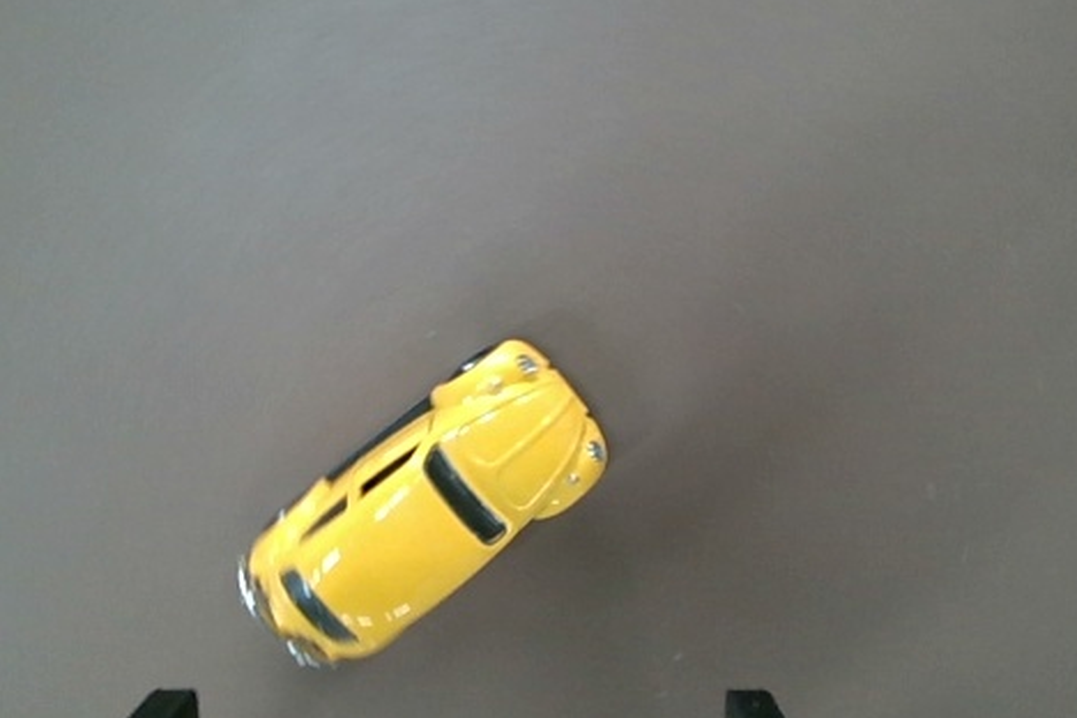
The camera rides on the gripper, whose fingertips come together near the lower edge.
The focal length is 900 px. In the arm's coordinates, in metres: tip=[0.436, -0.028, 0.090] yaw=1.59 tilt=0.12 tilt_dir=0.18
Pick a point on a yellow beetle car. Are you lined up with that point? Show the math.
Yellow beetle car: pixel (495, 452)
Spot straight below the gripper: (475, 555)
Offset right in the picture ≈ 0.005 m
Offset up in the picture ≈ 0.026 m
Picture right, in the arm's axes = (cos(yaw), sin(yaw)) = (cos(1.59), sin(1.59)) = (-0.019, 1.000)
Picture up, in the arm's axes = (-sin(yaw), cos(yaw)) = (-1.000, -0.019)
Move = offset right × picture right + offset up × picture up = 0.005 × (-0.019, 1.000) + 0.026 × (-1.000, -0.019) = (-0.026, 0.005) m
Goal = tip + move = (0.436, -0.028) + (-0.026, 0.005) = (0.410, -0.023) m
Distance to move = √((-0.026)² + 0.005²) = 0.026 m
Lined up (within 0.02 m)? 0.026 ≥ 0.02, so no
